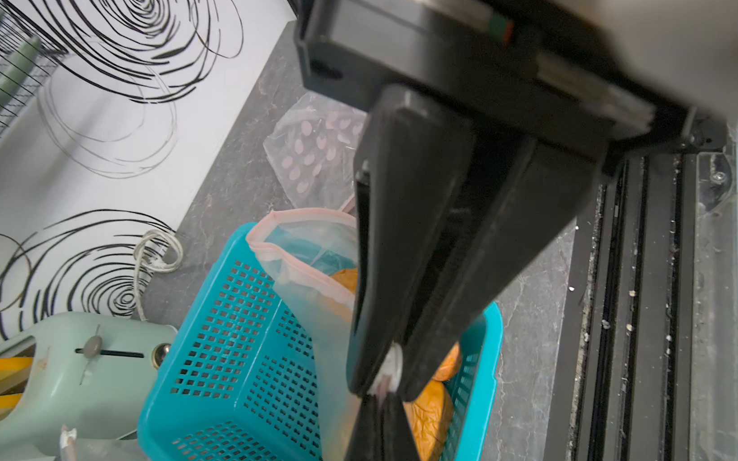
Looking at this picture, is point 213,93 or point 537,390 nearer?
point 537,390

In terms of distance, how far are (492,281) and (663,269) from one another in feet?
1.14

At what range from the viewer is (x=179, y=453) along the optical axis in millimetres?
322

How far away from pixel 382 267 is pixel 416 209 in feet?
0.05

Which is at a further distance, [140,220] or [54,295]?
[140,220]

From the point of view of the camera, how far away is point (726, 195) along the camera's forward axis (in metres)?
0.29

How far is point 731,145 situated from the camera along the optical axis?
309mm

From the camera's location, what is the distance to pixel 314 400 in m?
0.38

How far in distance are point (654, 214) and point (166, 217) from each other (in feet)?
2.61

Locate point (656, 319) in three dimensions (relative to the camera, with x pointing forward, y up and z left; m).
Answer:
(0.281, -0.082, -0.283)

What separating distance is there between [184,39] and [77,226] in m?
0.38

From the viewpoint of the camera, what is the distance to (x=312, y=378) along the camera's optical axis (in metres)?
0.39

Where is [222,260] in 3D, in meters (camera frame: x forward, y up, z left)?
(0.398, -0.038, 0.188)

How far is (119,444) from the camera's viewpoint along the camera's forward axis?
13.33 inches

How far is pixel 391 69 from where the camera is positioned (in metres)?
0.06

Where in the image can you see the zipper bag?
(308, 268)

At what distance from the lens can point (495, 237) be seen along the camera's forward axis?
0.07 meters

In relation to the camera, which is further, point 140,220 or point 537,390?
point 140,220
